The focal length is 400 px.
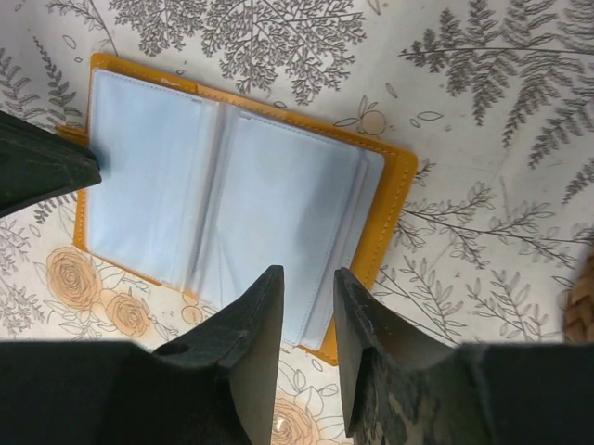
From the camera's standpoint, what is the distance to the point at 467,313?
16.7cm

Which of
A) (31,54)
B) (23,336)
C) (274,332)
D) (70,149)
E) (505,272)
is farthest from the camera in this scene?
(23,336)

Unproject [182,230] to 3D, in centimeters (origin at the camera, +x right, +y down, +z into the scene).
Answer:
(-5.4, 0.4, 19.0)

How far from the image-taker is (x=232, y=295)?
0.19 meters

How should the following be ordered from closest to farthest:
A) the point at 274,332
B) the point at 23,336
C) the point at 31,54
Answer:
the point at 274,332
the point at 31,54
the point at 23,336

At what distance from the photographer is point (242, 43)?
6.75 inches

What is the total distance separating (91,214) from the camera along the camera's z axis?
0.21m

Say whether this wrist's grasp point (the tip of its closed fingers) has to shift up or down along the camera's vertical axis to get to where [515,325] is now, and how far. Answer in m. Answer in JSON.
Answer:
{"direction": "down", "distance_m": 0.023}

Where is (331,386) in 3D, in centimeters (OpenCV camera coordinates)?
(1.7, 8.1, 19.7)

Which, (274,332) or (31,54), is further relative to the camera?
(31,54)

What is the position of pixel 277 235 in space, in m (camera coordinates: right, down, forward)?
(-0.009, 0.006, 0.178)

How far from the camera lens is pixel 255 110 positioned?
17.6 centimetres

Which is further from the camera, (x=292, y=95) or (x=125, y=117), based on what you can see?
(x=125, y=117)

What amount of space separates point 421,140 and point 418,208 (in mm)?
27

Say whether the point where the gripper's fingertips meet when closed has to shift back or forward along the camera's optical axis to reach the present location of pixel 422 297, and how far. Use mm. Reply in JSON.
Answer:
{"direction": "forward", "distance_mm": 23}

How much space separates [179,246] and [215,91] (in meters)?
0.07

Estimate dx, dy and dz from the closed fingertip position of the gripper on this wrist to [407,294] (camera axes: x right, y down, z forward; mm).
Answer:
(44, 11, 25)

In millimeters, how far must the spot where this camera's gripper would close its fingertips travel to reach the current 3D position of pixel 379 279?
43

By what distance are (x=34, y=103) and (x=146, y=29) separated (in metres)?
0.08

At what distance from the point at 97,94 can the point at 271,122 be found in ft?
0.29

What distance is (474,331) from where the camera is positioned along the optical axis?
0.17 metres

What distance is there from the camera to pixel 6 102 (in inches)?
8.69

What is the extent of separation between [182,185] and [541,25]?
154 mm

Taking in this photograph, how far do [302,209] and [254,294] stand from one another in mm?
66

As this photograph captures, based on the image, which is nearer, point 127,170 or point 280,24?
point 280,24

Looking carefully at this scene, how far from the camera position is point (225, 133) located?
174mm

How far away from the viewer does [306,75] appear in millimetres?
166
